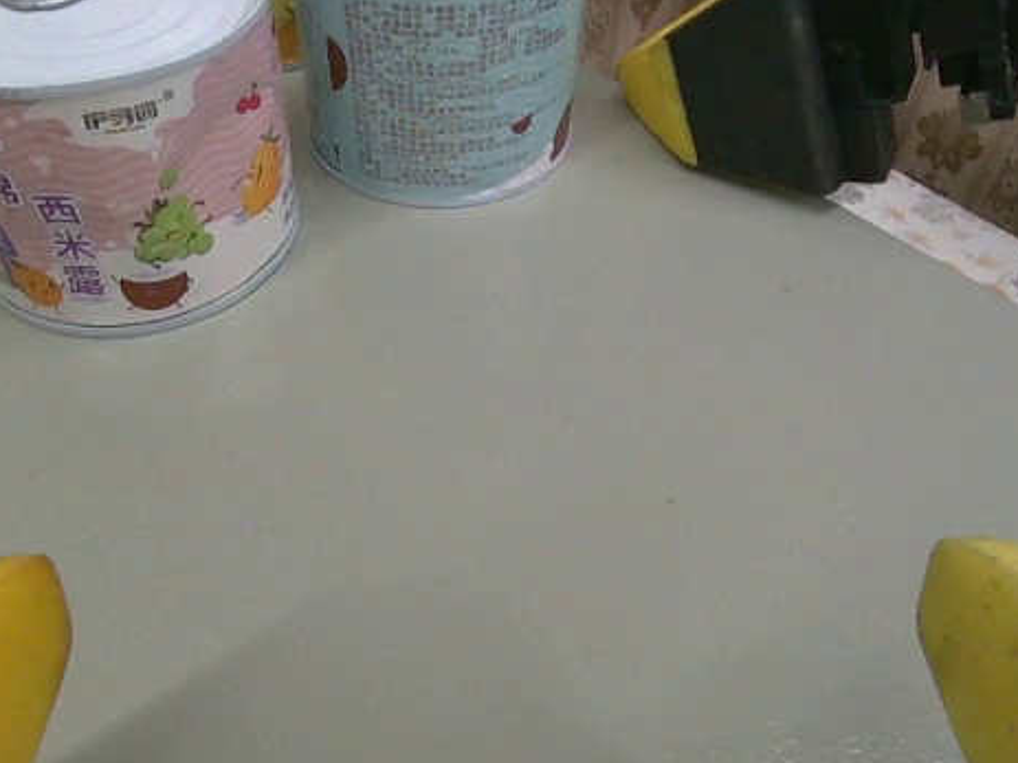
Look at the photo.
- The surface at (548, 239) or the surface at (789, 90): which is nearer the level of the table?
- It's the surface at (548, 239).
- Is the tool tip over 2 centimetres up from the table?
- yes
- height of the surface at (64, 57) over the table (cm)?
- It's 5.9 centimetres up.
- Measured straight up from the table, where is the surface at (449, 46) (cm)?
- It's 4.4 centimetres up.
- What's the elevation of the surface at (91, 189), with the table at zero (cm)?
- It's 3.9 centimetres up.
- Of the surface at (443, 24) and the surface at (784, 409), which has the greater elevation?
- The surface at (443, 24) is higher.
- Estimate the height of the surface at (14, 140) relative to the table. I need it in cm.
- It's 5.0 centimetres up.
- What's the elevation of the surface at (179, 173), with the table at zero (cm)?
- It's 3.7 centimetres up.
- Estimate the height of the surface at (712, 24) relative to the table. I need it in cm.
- Its height is 4.1 centimetres.
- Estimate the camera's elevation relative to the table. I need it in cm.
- The camera is at 13.7 centimetres.
